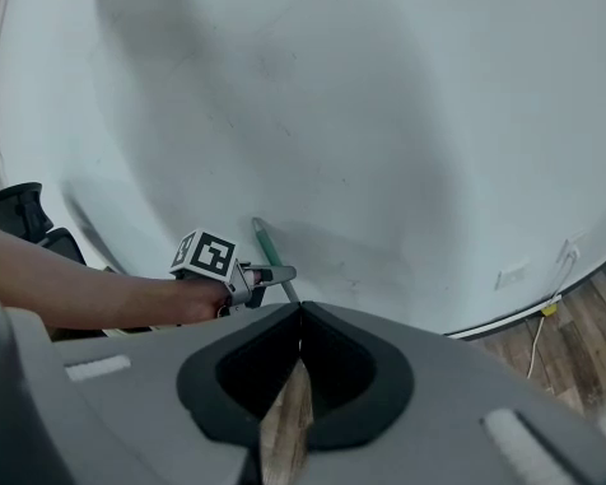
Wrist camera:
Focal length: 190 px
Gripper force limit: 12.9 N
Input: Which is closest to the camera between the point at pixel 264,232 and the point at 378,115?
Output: point at 378,115
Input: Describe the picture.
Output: A gripper's dark jaws are in the foreground, while a person's arm reaches in from the left near a marker-patterned cube and a slim teal object, with a pale wall behind.
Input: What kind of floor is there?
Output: Brown wood-look planks
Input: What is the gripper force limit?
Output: 12.9 N
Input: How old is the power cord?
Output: The photo can't show how old the cord is.
